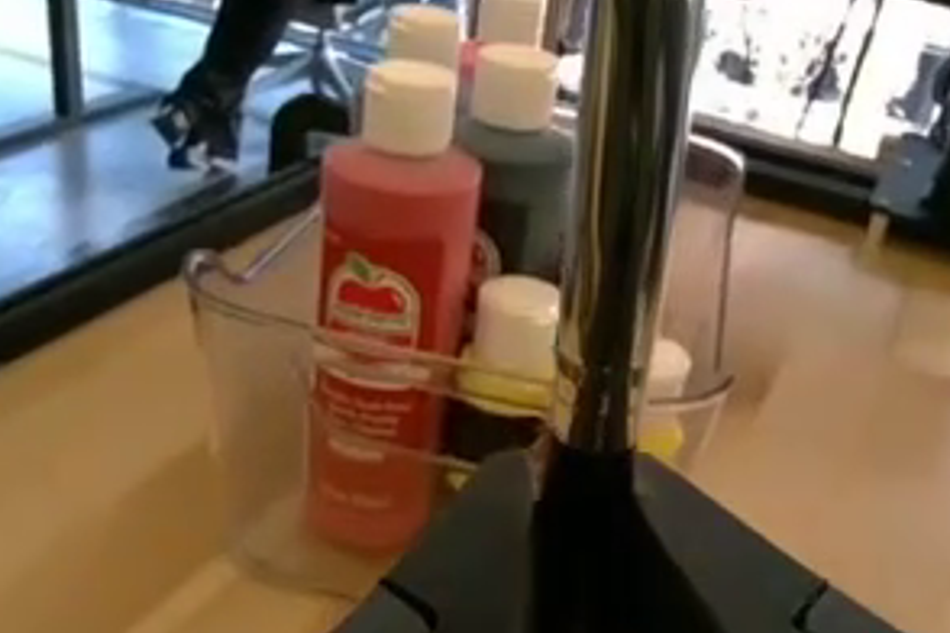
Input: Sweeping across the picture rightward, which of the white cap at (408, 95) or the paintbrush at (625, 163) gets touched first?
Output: the white cap
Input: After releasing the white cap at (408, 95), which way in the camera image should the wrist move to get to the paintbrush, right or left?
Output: right
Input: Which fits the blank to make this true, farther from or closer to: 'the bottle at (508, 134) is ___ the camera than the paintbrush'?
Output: farther from
